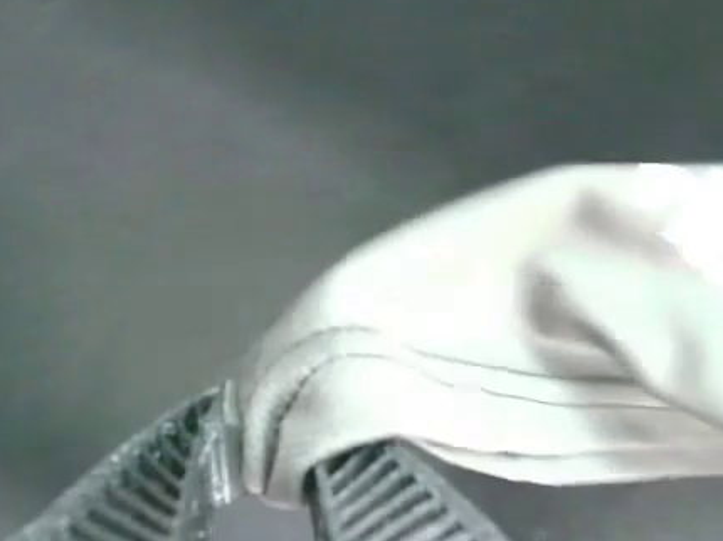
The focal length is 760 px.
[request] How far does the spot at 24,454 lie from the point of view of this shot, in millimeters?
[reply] 306 millimeters
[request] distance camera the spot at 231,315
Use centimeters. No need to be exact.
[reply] 30 centimeters
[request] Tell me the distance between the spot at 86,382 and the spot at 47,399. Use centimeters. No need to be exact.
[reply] 2 centimeters
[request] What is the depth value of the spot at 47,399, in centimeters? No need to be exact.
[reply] 31 centimeters
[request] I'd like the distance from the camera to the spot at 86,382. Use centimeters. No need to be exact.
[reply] 31 centimeters
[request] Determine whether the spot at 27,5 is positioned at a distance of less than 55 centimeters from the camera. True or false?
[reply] true
